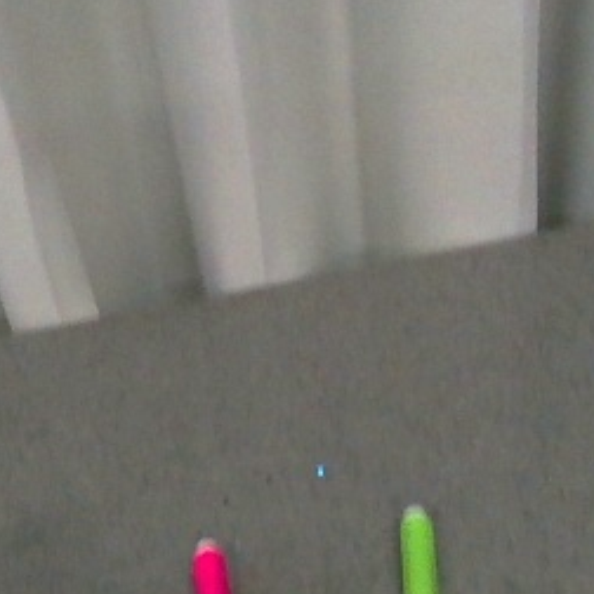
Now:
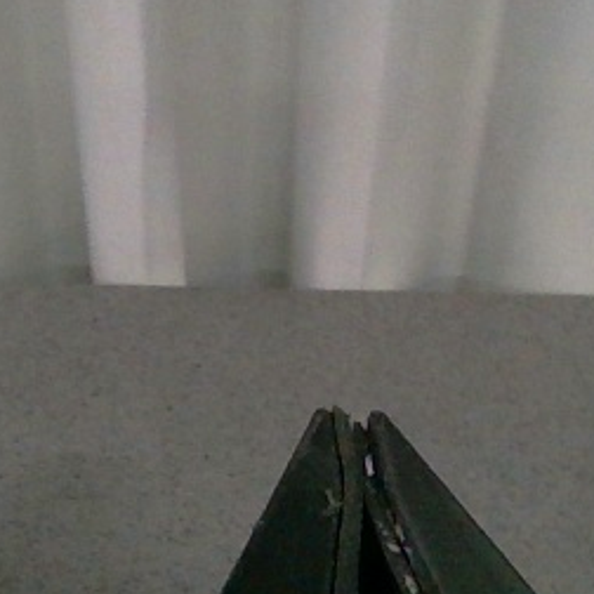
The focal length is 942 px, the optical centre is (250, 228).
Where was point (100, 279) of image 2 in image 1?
[16, 327]
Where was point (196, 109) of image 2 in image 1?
[71, 145]
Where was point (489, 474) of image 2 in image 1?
[414, 435]
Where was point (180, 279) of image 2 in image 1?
[93, 310]
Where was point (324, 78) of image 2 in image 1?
[187, 91]
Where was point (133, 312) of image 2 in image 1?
[53, 352]
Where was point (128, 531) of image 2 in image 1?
[82, 567]
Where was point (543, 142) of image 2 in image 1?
[408, 108]
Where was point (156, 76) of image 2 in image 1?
[23, 123]
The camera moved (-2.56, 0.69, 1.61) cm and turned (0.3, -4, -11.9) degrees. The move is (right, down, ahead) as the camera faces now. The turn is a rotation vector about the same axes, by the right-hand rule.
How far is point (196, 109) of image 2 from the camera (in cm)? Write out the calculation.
In image 1: (71, 145)
Lens distortion: small
Corrected for the turn = (71, 145) rotated by (-0.3, 4, 11.9) degrees = (158, 123)
Disparity in x = 158 − 196 = -38 px
Pixels from centre = 158 − 250 = -92 px
Depth = (focal length × move right − pixels from centre × move ahead) ÷ disparity = (942 × (-2.56) − (-92) × 1.61) ÷ (-38) = (-2411.52 − (-148.12)) ÷ (-38) = -2263.4 ÷ (-38) = 59.6 cm
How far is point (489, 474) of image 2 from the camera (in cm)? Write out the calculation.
In image 1: (414, 435)
Lens distortion: small
Corrected for the turn = (414, 435) rotated by (-0.3, 4, 11.9) degrees = (435, 480)
Disparity in x = 435 − 489 = -54 px
Pixels from centre = 435 − 250 = 185 px
Depth = (focal length × move right − pixels from centre × move ahead) ÷ disparity = (942 × (-2.56) − 185 × 1.61) ÷ (-54) = (-2411.52 − 297.85) ÷ (-54) = -2709.37 ÷ (-54) = 50.2 cm
